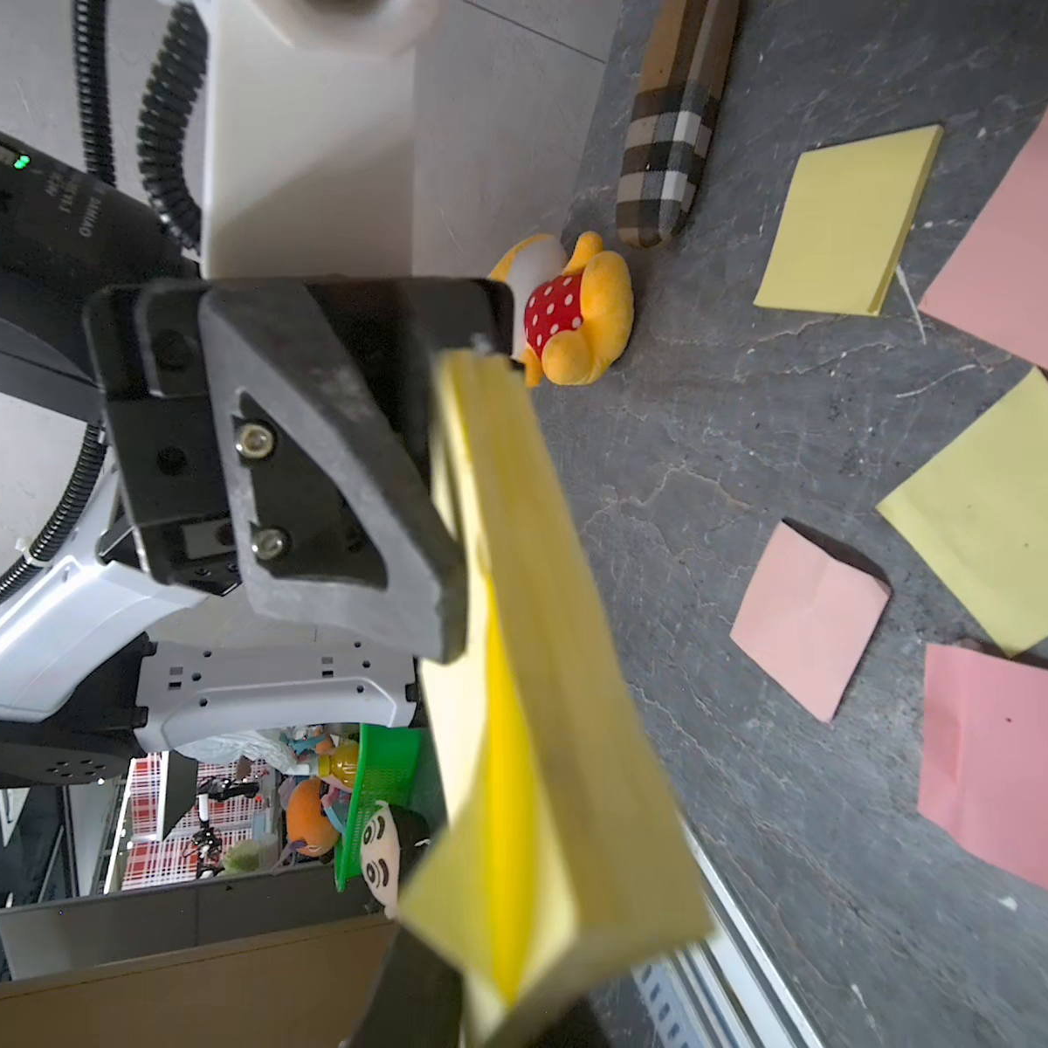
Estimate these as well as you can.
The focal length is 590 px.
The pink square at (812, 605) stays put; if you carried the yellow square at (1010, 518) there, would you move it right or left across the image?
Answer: left
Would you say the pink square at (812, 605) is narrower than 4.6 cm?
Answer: no
